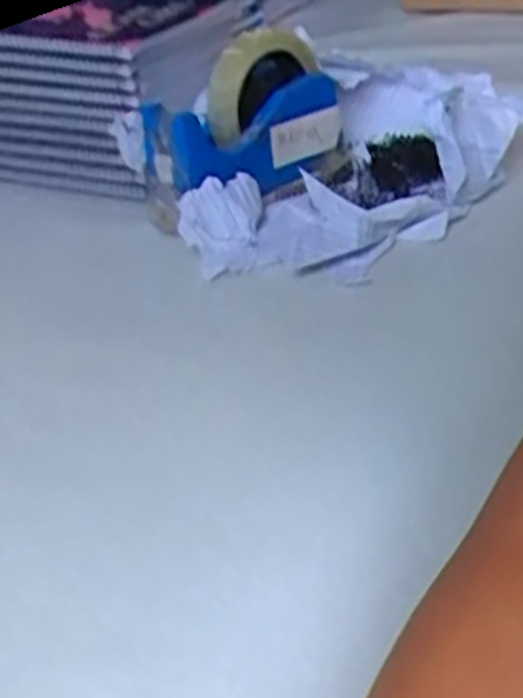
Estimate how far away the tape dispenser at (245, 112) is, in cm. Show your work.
Opposite edges: (139, 110), (339, 110)
Physical size ~ 14.7 cm
Apparent size = 339 - 139 = 200 px
Focal length ~ 840 px
Distance from the camera = focal length * physical size / apparent size = 840 * 14.7 / 200 = 61.7 cm
